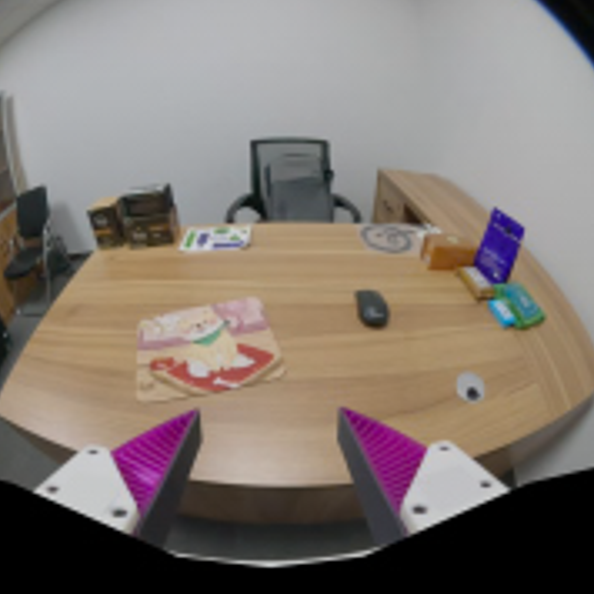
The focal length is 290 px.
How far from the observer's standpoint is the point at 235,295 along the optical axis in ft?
2.03

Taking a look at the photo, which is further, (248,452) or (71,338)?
(71,338)

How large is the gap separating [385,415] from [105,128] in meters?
2.25

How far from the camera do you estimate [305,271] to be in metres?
0.69

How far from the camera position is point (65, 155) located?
147.6 cm

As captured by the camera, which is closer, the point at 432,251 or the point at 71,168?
the point at 432,251

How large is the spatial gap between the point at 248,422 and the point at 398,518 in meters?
0.37

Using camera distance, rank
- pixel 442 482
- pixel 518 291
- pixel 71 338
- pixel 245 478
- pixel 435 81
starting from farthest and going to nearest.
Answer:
pixel 435 81, pixel 518 291, pixel 71 338, pixel 245 478, pixel 442 482

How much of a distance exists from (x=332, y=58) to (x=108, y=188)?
71.04 inches

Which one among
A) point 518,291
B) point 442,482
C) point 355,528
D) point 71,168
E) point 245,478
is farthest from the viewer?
point 71,168

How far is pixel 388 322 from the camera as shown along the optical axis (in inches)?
22.53

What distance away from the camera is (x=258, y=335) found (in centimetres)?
53.1

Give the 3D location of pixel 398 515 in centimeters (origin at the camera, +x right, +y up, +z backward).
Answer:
(3.3, -6.6, -6.5)

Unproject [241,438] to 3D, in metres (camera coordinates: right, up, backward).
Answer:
(-0.075, -0.202, -0.377)

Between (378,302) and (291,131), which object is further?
(291,131)

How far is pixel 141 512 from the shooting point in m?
0.06

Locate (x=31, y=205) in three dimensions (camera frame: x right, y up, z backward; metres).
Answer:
(-1.984, 0.725, -1.409)

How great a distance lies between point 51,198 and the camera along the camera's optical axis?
1.67 m

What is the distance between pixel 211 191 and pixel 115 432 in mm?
1808

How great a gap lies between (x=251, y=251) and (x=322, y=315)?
11.27 inches

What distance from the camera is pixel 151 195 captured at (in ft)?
2.25

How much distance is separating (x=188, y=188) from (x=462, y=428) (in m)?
2.02

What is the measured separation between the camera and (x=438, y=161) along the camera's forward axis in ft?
5.23
